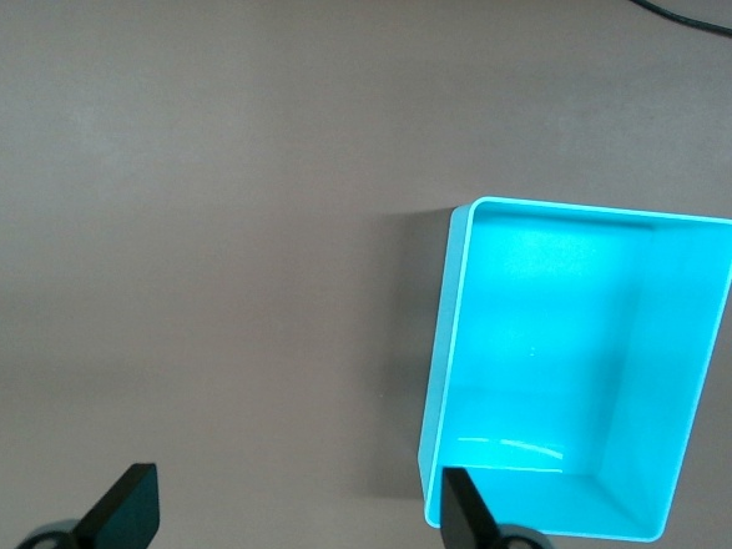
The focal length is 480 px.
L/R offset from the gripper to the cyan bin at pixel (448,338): right 12cm
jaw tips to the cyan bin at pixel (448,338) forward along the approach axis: 28cm
